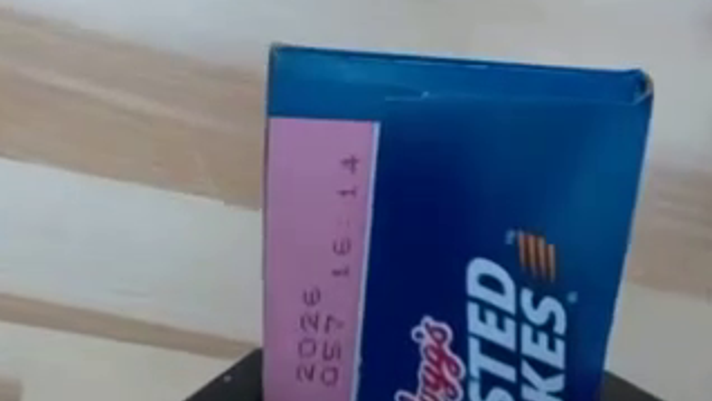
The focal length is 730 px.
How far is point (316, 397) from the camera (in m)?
0.083
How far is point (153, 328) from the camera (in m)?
0.177
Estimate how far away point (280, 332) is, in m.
0.082
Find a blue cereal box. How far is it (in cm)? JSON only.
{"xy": [453, 164], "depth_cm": 7.5}
